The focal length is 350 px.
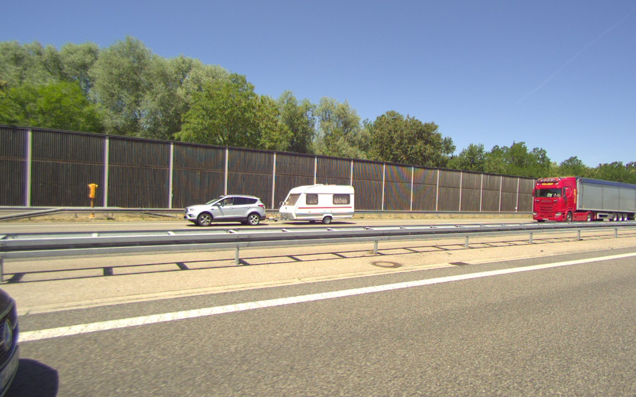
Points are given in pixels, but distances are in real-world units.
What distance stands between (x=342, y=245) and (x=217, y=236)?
4.18 metres

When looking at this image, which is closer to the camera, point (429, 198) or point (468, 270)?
point (468, 270)

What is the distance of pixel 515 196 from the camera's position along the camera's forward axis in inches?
1881

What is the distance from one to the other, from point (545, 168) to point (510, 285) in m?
68.0

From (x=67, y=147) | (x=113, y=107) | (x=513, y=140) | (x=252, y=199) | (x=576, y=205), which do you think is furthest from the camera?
(x=513, y=140)

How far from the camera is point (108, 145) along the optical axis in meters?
23.6

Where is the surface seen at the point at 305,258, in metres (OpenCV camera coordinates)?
(-0.29, 1.38, 8.38)

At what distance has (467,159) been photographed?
44.4m

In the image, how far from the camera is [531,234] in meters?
15.6

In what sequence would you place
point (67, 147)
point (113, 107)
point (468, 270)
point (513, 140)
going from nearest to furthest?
point (468, 270) → point (67, 147) → point (113, 107) → point (513, 140)

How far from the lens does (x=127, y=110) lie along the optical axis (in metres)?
36.2

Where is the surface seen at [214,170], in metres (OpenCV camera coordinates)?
(-8.02, -2.10, 27.16)

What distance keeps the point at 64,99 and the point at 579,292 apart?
89.6ft

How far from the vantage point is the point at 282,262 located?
25.4 feet

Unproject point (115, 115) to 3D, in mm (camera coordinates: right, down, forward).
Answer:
(-19870, -7815, 34615)

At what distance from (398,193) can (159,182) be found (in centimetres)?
2292

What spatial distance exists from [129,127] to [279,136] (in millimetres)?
15207

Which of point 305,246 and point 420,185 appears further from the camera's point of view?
point 420,185

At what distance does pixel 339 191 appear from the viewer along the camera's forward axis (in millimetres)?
22687

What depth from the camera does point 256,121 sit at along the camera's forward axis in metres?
30.5

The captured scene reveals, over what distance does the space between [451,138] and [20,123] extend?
49606 millimetres

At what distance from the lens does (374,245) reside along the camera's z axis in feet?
35.1

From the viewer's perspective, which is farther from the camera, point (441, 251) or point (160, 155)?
point (160, 155)
